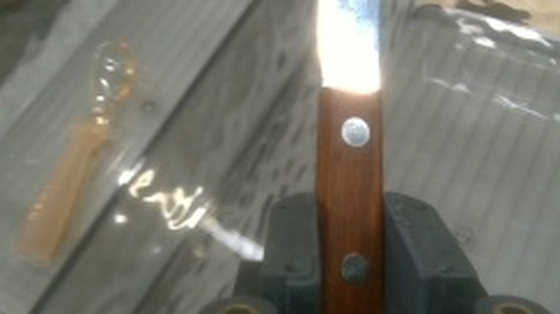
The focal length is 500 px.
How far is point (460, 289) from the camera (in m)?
0.071
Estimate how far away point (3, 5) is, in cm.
27.6
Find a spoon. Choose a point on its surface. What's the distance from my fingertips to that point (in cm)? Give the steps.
Where the fingertips would meet: pixel (343, 237), depth ≈ 11.2 cm
Spoon: pixel (113, 58), depth ≈ 28.1 cm
Ahead = object depth − fingertip depth = 28.1 − 11.2 = 16.9 cm
Right of the fingertips ≈ -11.6 cm
Down from the fingertips ≈ -8.9 cm
Total distance = √(ahead² + right² + down²) = √(16.9² + (-11.6)² + (-8.9)²) = 22.3 cm
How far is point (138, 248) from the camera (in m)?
0.192
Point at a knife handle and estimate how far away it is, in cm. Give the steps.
Position in the image: (53, 207)
Opposite edges: (30, 260), (91, 121)
Size in pixels = √((91 − 30)² + (260 − 121)²) = 152 px
Actual size ≈ 7.8 cm
Depth = focal length × actual size ÷ size in pixels = 500 × 7.8 ÷ 152 = 25.7 cm
